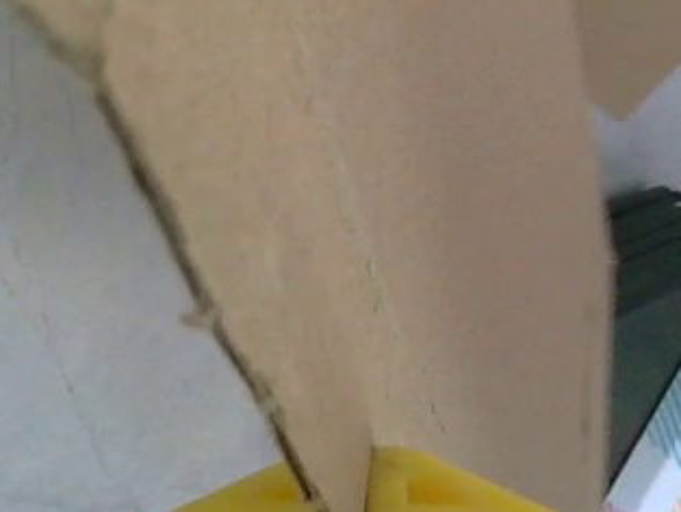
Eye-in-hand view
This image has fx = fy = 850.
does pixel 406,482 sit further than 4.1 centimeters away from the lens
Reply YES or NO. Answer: YES
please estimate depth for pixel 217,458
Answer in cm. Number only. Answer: 37.8
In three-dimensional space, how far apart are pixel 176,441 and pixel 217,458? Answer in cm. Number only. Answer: 3.3
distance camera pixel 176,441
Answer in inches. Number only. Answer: 13.8
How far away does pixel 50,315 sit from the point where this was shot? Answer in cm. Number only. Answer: 26.7
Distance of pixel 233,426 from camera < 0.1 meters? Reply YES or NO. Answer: NO
